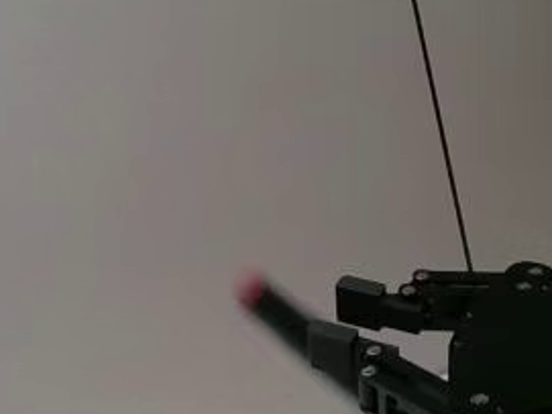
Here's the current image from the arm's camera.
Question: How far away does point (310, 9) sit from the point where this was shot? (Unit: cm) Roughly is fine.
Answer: 51 centimeters

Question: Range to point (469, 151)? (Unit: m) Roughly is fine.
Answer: 0.59 meters

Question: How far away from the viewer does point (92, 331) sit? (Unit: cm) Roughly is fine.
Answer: 48 centimeters

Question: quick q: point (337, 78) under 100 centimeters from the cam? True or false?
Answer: True

